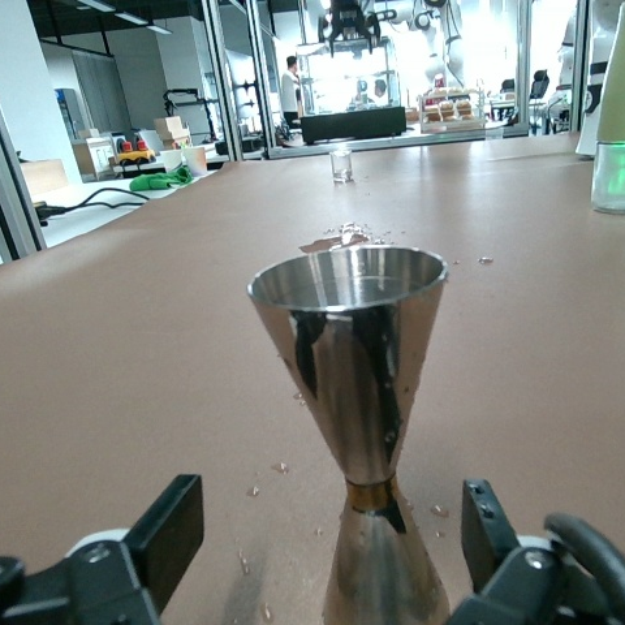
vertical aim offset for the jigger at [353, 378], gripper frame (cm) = 5 up
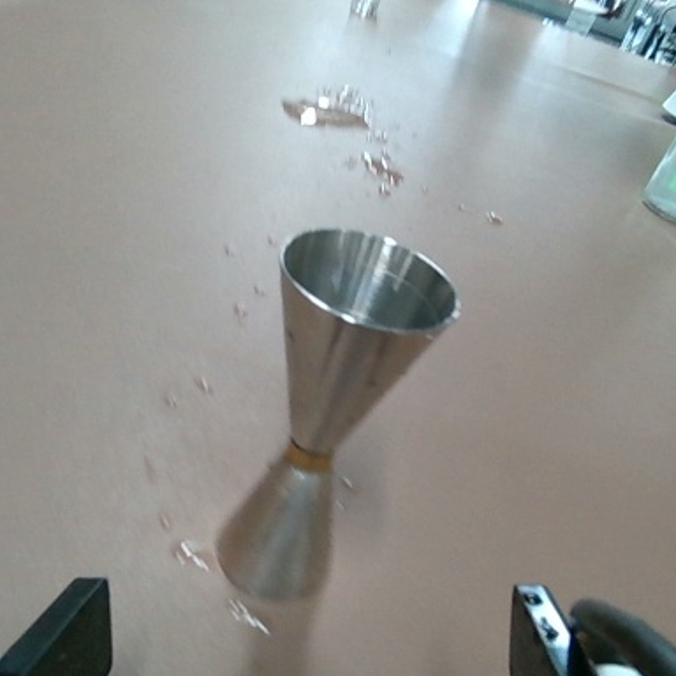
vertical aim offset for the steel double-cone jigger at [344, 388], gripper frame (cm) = 5 up
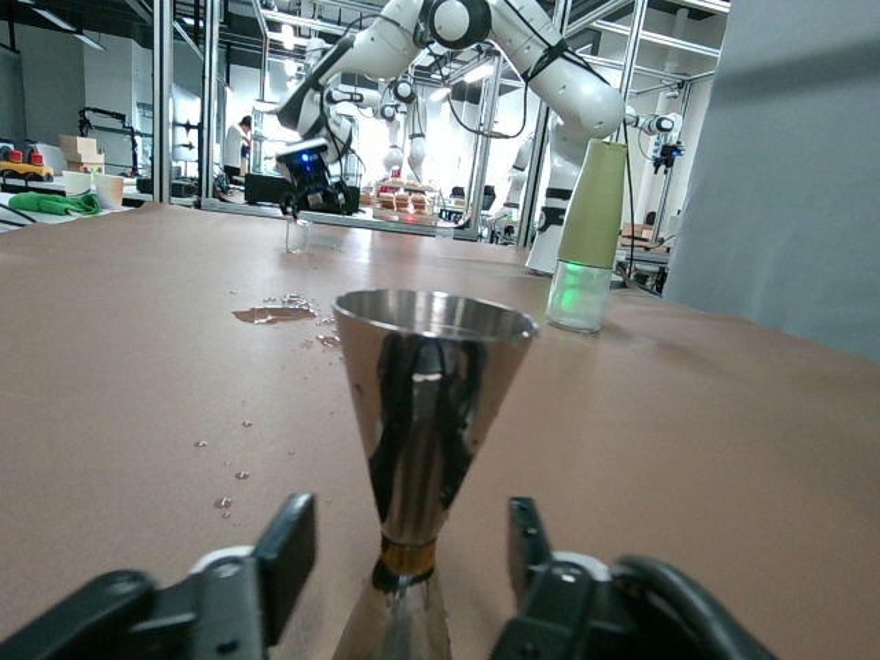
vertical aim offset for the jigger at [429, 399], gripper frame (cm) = 5 up
